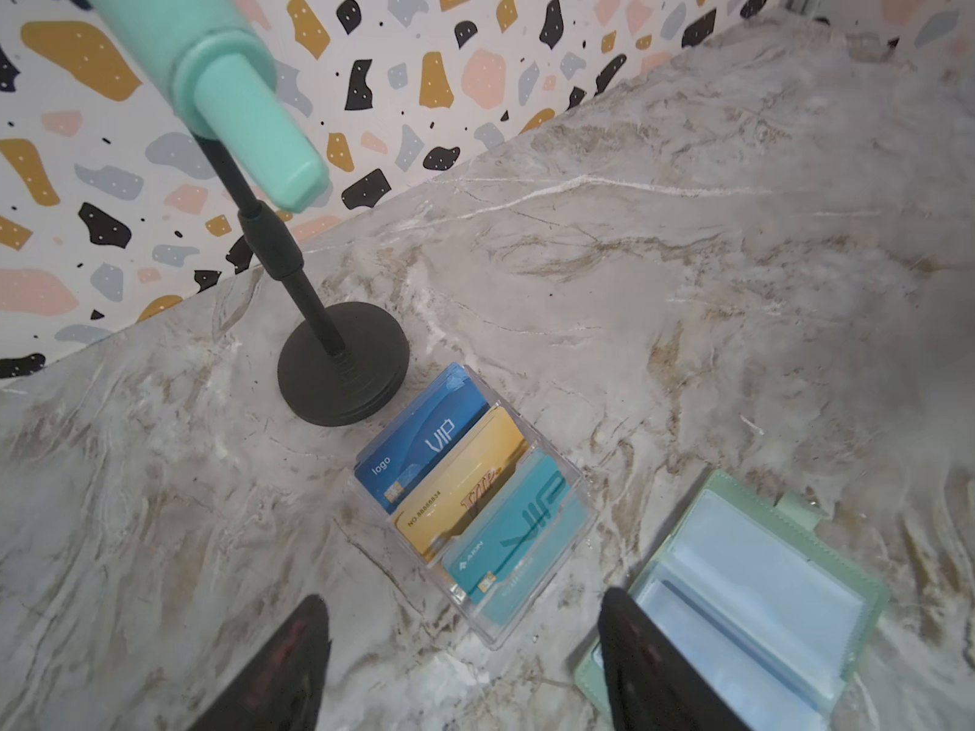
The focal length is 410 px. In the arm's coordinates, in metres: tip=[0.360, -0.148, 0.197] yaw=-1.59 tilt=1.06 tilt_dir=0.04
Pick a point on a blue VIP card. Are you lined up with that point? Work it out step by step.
Blue VIP card: at (394, 463)
Going straight down, the gripper lands at: (491, 659)
Gap right in the image ≈ -0.051 m
Gap up in the image ≈ 0.092 m
Image right, in the arm's axes = (cos(yaw), sin(yaw)) = (cos(-1.59), sin(-1.59)) = (-0.019, -1.000)
Image up, in the arm's axes = (-sin(yaw), cos(yaw)) = (1.000, -0.019)
Move = gap right × image right + gap up × image up = -0.051 × (-0.019, -1.000) + 0.092 × (1.000, -0.019) = (0.093, 0.049) m
New position = tip + move = (0.360, -0.148) + (0.093, 0.049) = (0.453, -0.099) m
Length of the move = √(0.093² + 0.049²) = 0.105 m
Lined up (within 0.02 m)? 0.105 ≥ 0.02, so no
